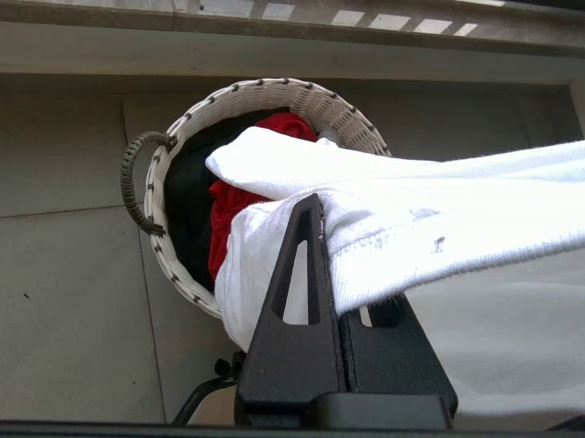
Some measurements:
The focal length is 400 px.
pixel <395, 77> or the basket at <265, 100> in front	The basket at <265, 100>
deeper of pixel <118, 108> and pixel <425, 120>	Pixel <425, 120>
nearer the camera, pixel <491, 73> or pixel <212, 263>	Pixel <212, 263>
which farther pixel <38, 118> vs pixel <498, 37>	Pixel <498, 37>
